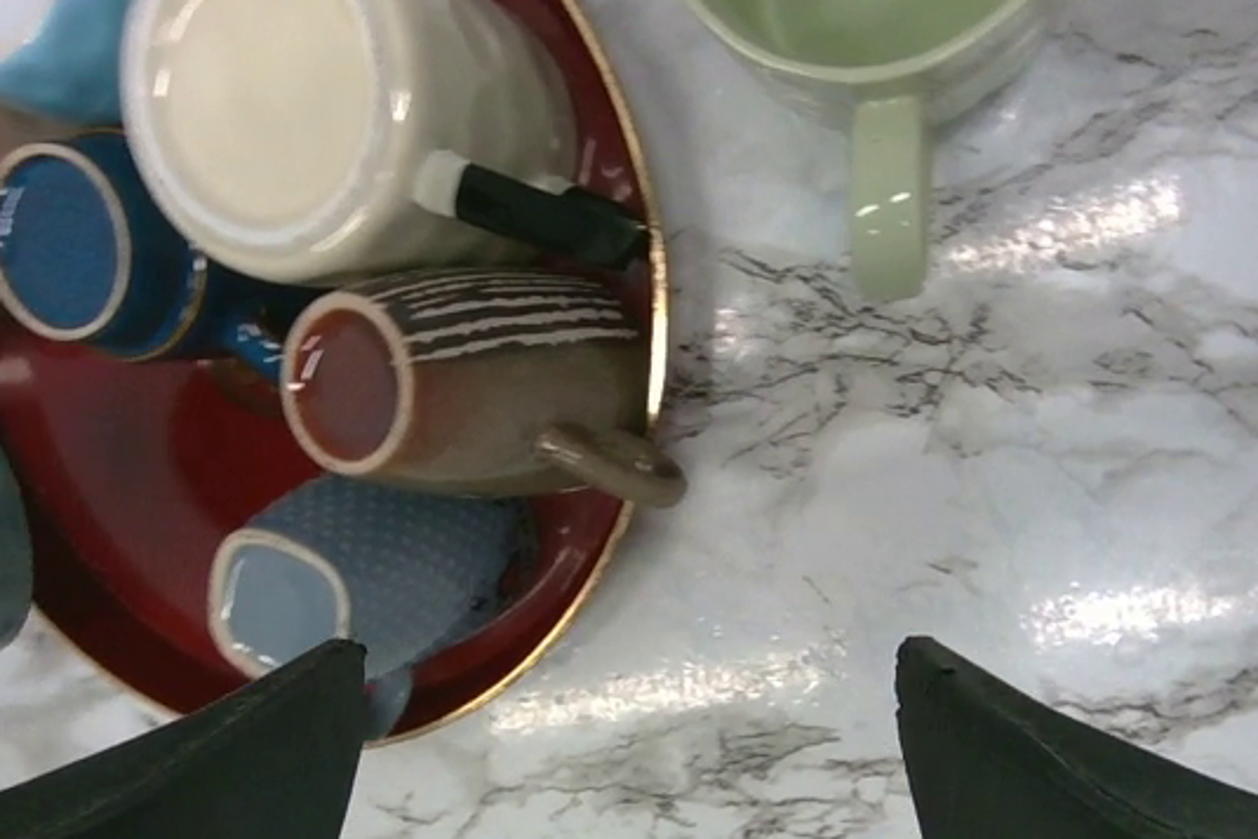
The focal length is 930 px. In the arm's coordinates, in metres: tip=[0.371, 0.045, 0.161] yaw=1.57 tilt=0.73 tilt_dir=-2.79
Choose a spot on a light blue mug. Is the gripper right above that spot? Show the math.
Light blue mug: at (393, 569)
Where the gripper would land: (785, 512)
Gap right in the picture ≈ -0.091 m
Gap up in the picture ≈ -0.007 m
Picture right, in the arm's axes = (cos(yaw), sin(yaw)) = (cos(1.57), sin(1.57)) = (0.001, 1.000)
Picture up, in the arm's axes = (-sin(yaw), cos(yaw)) = (-1.000, 0.001)
Move = gap right · picture right + gap up · picture up = -0.091 · (0.001, 1.000) + (-0.007) · (-1.000, 0.001) = (0.007, -0.091) m
Target = tip + move = (0.371, 0.045) + (0.007, -0.091) = (0.378, -0.046) m
Length of the move = √(0.007² + (-0.091)²) = 0.091 m
Lined up (within 0.02 m)? 0.091 ≥ 0.02, so no
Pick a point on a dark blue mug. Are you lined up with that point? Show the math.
Dark blue mug: at (85, 262)
Where the gripper would land: (785, 512)
Gap right in the picture ≈ -0.169 m
Gap up in the picture ≈ 0.074 m
Picture right, in the arm's axes = (cos(yaw), sin(yaw)) = (cos(1.57), sin(1.57)) = (0.001, 1.000)
Picture up, in the arm's axes = (-sin(yaw), cos(yaw)) = (-1.000, 0.001)
Move = gap right · picture right + gap up · picture up = -0.169 · (0.001, 1.000) + 0.074 · (-1.000, 0.001) = (-0.074, -0.169) m
Target = tip + move = (0.371, 0.045) + (-0.074, -0.169) = (0.297, -0.124) m
Length of the move = √((-0.074)² + (-0.169)²) = 0.184 m
Lined up (within 0.02 m)? 0.184 ≥ 0.02, so no
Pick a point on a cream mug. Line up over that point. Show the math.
Cream mug: at (316, 111)
Where the gripper would land: (785, 512)
Gap right in the picture ≈ -0.091 m
Gap up in the picture ≈ 0.103 m
Picture right, in the arm's axes = (cos(yaw), sin(yaw)) = (cos(1.57), sin(1.57)) = (0.001, 1.000)
Picture up, in the arm's axes = (-sin(yaw), cos(yaw)) = (-1.000, 0.001)
Move = gap right · picture right + gap up · picture up = -0.091 · (0.001, 1.000) + 0.103 · (-1.000, 0.001) = (-0.103, -0.091) m
Target = tip + move = (0.371, 0.045) + (-0.103, -0.091) = (0.268, -0.046) m
Length of the move = √((-0.103)² + (-0.091)²) = 0.137 m
Lined up already (within 0.02 m)? 0.137 ≥ 0.02, so no
